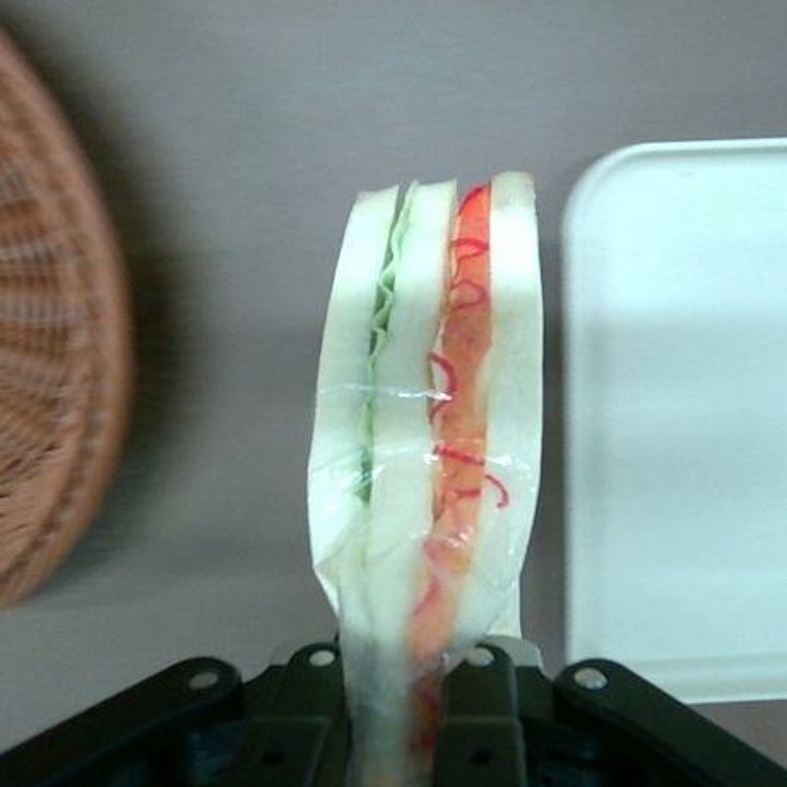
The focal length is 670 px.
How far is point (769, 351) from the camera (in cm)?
29.4
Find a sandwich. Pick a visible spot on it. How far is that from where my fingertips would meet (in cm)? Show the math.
Where the fingertips would meet: pixel (420, 606), depth ≈ 16.3 cm
Sandwich: pixel (431, 438), depth ≈ 13.3 cm
Ahead = object depth − fingertip depth = 13.3 − 16.3 = -3.0 cm
Right of the fingertips ≈ 0.5 cm
Down from the fingertips ≈ -4.3 cm
Straight-line distance = √(ahead² + right² + down²) = √((-3.0)² + 0.5² + (-4.3)²) = 5.3 cm
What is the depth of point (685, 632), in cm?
33.1
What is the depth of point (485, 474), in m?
0.13
